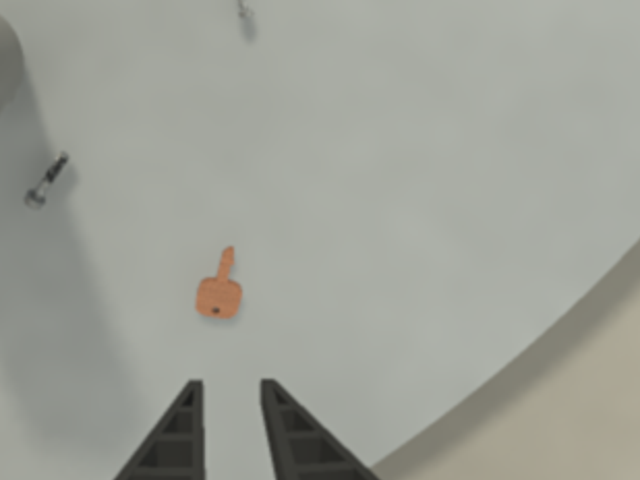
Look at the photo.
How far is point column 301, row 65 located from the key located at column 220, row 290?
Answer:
0.111 m
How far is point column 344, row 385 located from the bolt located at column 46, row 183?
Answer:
0.197 m
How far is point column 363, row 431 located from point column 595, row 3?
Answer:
0.280 m
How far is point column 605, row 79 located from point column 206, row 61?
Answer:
0.195 m
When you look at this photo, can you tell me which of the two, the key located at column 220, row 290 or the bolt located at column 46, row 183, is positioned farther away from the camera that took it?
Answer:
The key
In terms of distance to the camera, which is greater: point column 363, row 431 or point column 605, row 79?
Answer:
Point column 363, row 431
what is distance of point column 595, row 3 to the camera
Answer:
0.204 m
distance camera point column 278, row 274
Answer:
0.243 m
